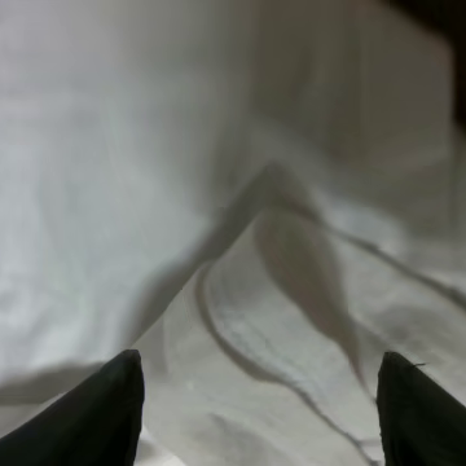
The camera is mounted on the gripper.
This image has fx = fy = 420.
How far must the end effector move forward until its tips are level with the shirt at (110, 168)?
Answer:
6.0 centimetres
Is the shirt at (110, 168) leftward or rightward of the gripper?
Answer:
left
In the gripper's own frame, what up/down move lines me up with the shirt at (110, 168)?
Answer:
3.3 centimetres up
